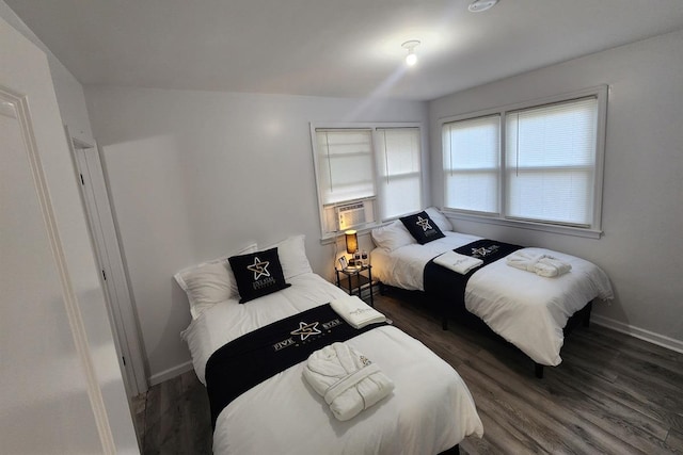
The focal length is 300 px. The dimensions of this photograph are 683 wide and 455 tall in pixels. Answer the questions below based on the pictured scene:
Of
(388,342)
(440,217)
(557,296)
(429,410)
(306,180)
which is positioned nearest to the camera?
(429,410)

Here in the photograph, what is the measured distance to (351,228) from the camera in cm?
375

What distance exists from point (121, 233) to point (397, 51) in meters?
2.56

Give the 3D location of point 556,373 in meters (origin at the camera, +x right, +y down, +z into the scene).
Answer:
(1.66, 1.13, 2.35)

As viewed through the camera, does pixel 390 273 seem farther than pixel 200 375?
Yes

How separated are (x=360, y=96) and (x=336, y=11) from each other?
204 centimetres

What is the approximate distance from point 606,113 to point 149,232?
408 centimetres

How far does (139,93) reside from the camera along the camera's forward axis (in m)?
2.43

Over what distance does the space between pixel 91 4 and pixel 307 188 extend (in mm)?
2230

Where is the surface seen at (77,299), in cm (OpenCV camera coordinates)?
(-51, 14, 59)

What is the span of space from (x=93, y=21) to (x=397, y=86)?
259cm

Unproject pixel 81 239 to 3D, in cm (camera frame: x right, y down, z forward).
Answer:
(-58, 3, 68)

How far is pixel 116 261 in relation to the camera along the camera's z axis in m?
2.39

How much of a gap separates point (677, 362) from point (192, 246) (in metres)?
4.07

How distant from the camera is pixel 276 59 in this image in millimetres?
2117

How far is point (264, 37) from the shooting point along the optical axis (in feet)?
5.80

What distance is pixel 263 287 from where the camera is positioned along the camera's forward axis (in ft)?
8.74

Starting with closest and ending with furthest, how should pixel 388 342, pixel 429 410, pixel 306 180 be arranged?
pixel 429 410 < pixel 388 342 < pixel 306 180

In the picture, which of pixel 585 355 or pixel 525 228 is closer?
pixel 585 355

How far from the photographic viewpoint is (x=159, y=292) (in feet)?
8.62

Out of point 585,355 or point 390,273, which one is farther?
point 390,273

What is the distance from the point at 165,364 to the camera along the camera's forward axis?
2.70m

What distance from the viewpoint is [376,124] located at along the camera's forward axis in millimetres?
3787
